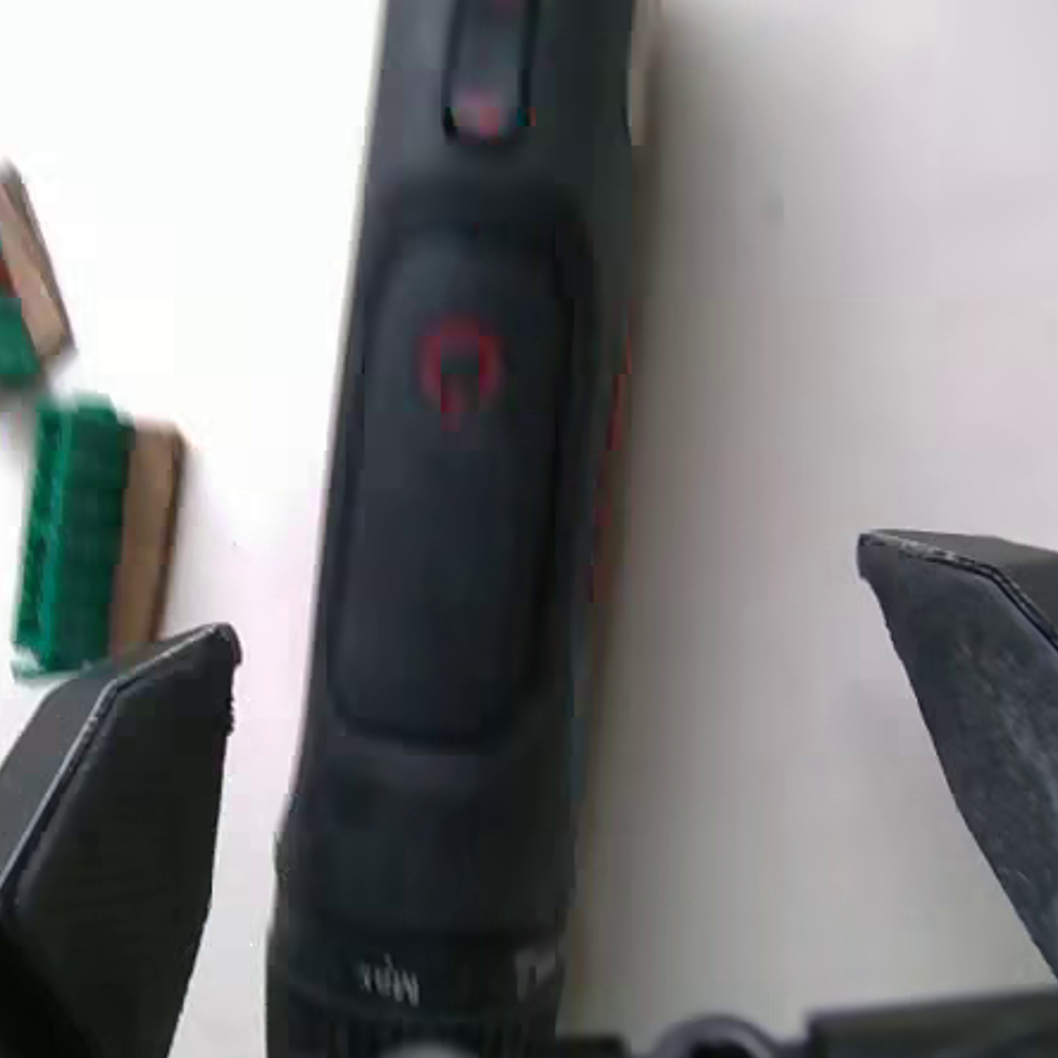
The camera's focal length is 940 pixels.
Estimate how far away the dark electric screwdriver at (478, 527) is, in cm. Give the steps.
Real span ≈ 2.9 cm
Endpoints: (327, 512), (592, 539)
Span in the image = sqrt((592 - 327)^2 + (539 - 512)^2) = 266 px
Distance from the camera = focal length * real span / span in the image = 940 * 2.9 / 266 = 10.2 cm
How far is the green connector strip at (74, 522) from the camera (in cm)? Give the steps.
Real span ≈ 4.3 cm
Endpoints: (59, 670), (87, 402)
Span in the image = sqrt((87 - 59)^2 + (670 - 402)^2) = 269 px
Distance from the camera = focal length * real span / span in the image = 940 * 4.3 / 269 = 15.0 cm
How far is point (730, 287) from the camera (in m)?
0.117
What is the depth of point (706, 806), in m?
0.117
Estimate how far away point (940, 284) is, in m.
0.109
